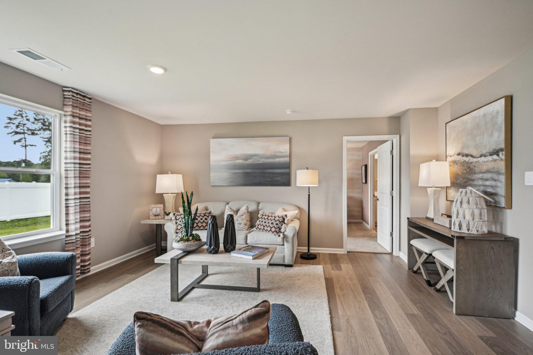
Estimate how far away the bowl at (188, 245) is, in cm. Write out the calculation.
Opposite edges: (172, 244), (204, 243)
Actual size ~ 39.8 cm
Apparent size = sqrt((204 - 172)**2 + (244 - 243)**2) = 32 px
Focal length ~ 240 px
Depth = focal length * actual size / apparent size = 240 * 39.8 / 32 = 298.5 cm
